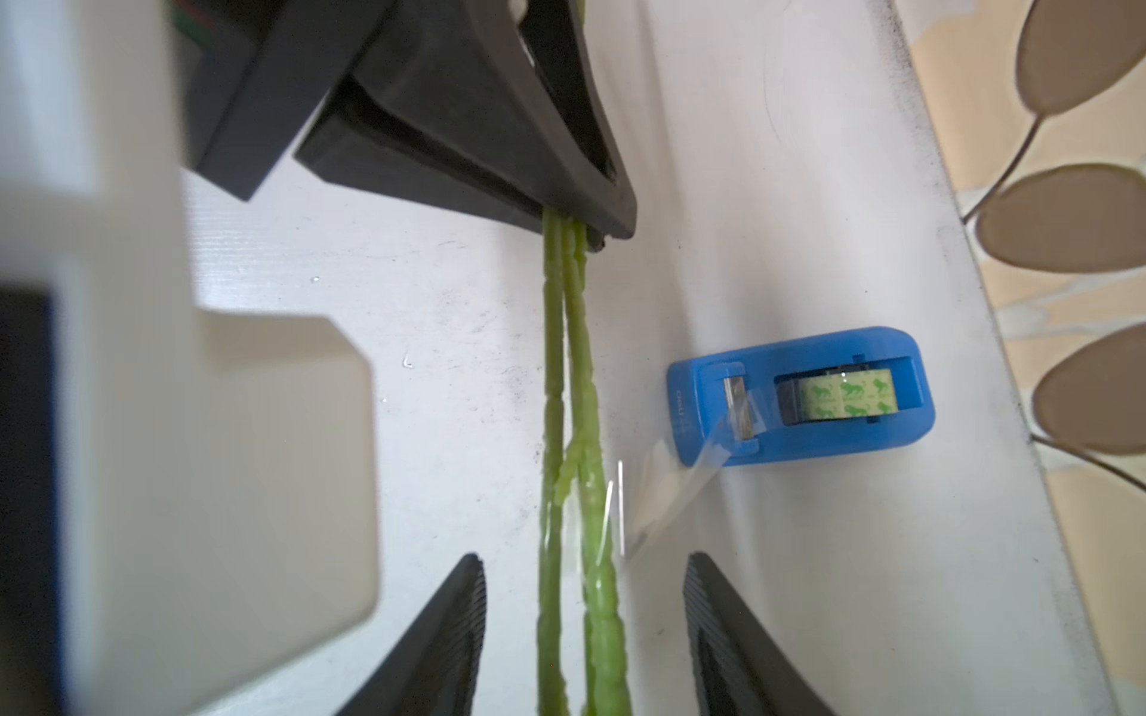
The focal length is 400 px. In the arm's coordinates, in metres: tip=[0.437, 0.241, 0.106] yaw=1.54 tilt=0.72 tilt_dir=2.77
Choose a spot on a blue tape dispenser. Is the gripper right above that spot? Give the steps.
Blue tape dispenser: at (833, 394)
Going straight down, the gripper lands at: (585, 579)
Offset right in the picture ≈ 0.126 m
Offset up in the picture ≈ 0.051 m
Picture right, in the arm's axes = (cos(yaw), sin(yaw)) = (cos(1.54), sin(1.54)) = (0.031, 1.000)
Picture up, in the arm's axes = (-sin(yaw), cos(yaw)) = (-1.000, 0.031)
Move = offset right · picture right + offset up · picture up = 0.126 · (0.031, 1.000) + 0.051 · (-1.000, 0.031) = (-0.047, 0.128) m
Target = tip + move = (0.437, 0.241) + (-0.047, 0.128) = (0.390, 0.369) m
Length of the move = √((-0.047)² + 0.128²) = 0.136 m
Lined up (within 0.02 m)? 0.136 ≥ 0.02, so no
